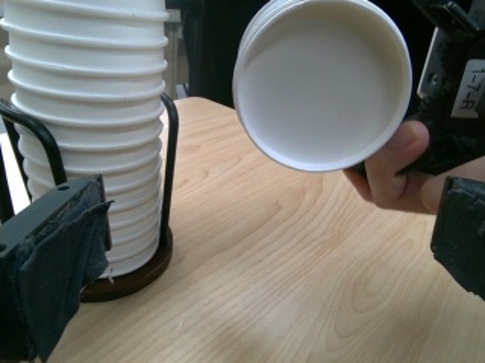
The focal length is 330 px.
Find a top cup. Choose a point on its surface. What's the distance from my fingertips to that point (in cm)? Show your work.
Where the fingertips would meet: at (265, 187), depth ≈ 11.2 cm
Top cup: at (322, 85), depth ≈ 11.0 cm
Ahead = object depth - fingertip depth = 11.0 - 11.2 = -0.2 cm
Right of the fingertips ≈ 1.9 cm
Down from the fingertips ≈ -3.4 cm
Total distance = √(ahead² + right² + down²) = √((-0.2)² + 1.9² + (-3.4)²) = 3.9 cm
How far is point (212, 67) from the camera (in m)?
1.583
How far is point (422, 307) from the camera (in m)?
0.253
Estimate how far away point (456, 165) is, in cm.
16.2
